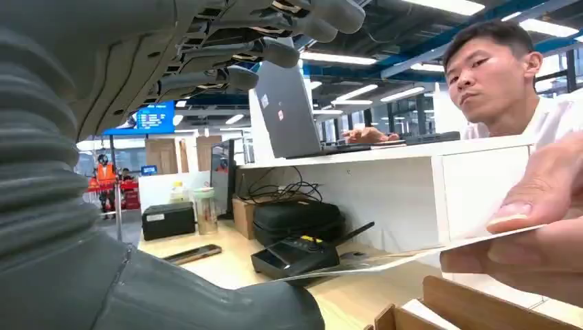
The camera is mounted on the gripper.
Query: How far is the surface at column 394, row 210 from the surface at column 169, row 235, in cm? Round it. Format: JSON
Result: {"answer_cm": 84}
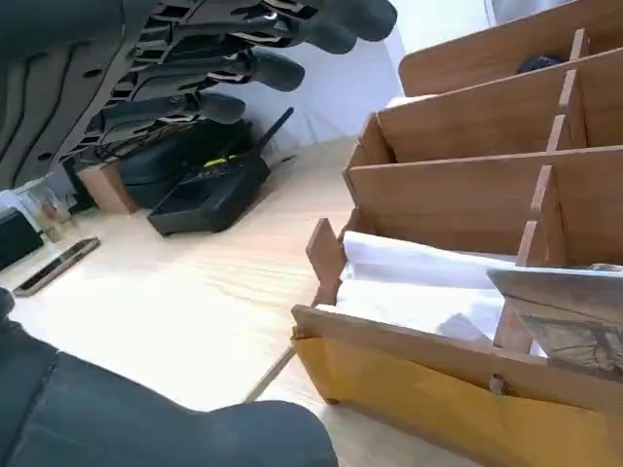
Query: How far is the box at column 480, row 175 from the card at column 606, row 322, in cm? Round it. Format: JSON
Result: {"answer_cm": 10}
